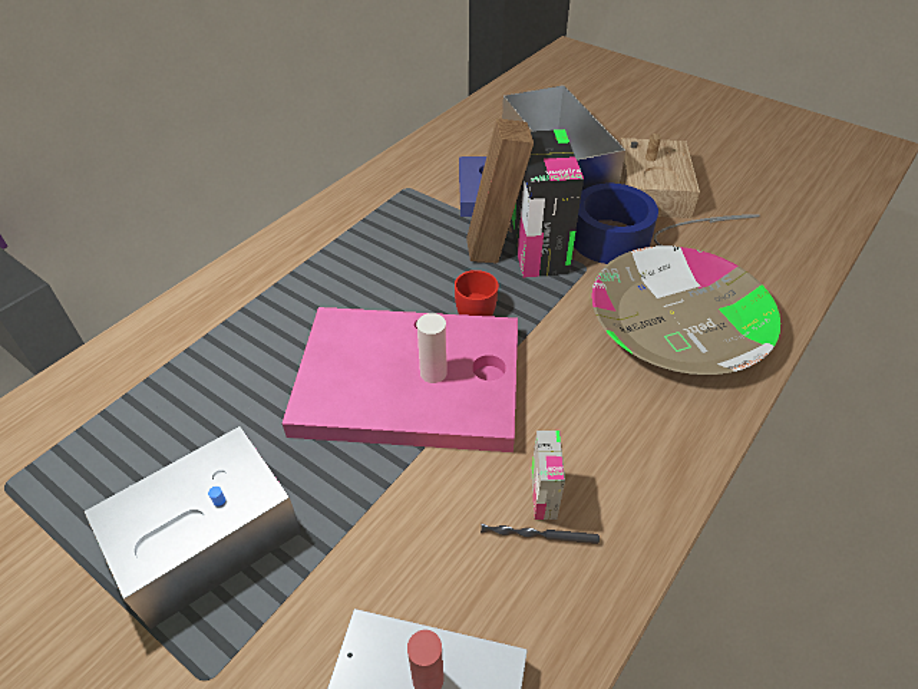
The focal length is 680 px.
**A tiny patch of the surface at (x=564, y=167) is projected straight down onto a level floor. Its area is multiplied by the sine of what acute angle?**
90 degrees

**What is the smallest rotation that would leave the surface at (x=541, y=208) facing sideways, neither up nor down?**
0 degrees

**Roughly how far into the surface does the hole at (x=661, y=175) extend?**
0.4 centimeters

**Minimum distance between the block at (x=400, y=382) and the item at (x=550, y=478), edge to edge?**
2.5 centimeters

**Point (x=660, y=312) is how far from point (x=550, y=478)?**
29.3 centimeters

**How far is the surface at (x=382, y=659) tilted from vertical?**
90 degrees

